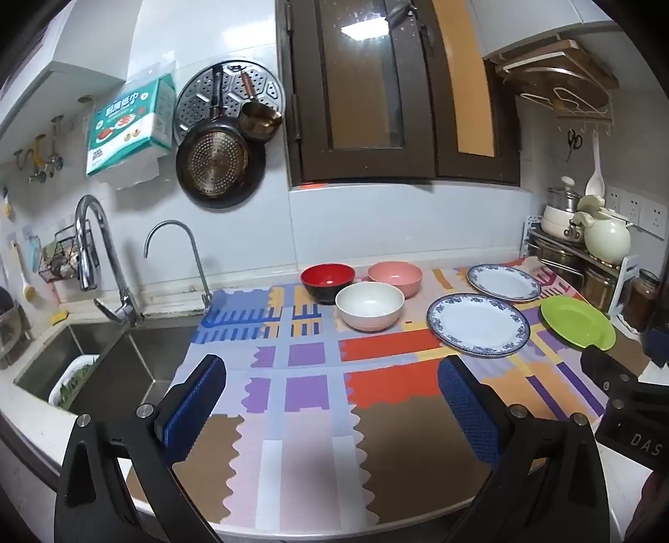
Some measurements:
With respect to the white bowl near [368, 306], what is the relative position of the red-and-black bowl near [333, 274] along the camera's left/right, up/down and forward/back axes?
7.0 cm left, 6.9 cm up, 8.9 cm forward.
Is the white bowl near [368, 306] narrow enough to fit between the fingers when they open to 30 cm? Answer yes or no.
Yes.
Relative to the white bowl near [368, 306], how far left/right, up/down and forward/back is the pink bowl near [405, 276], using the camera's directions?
10.4 cm right, 6.4 cm up, 8.6 cm forward.
